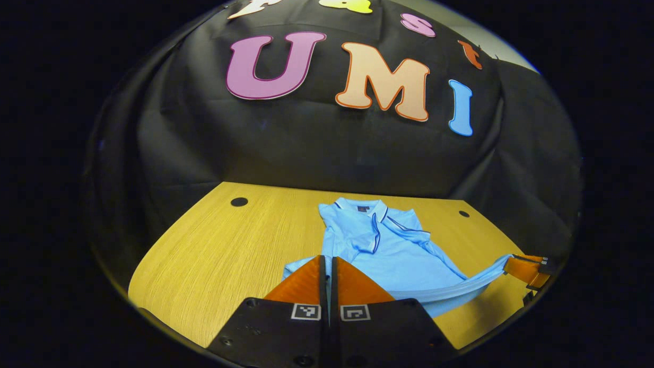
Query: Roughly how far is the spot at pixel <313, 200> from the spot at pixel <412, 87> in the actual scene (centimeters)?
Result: ~53.6 centimeters.
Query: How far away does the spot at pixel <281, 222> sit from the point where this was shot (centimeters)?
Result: ~38.6 centimeters.
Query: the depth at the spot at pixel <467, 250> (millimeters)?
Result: ~313 millimeters.
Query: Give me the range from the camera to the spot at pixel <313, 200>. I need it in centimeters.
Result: ~50.5 centimeters.
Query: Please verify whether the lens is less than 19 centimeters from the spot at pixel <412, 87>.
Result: No.
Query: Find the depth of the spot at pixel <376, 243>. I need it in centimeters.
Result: ~32.9 centimeters.
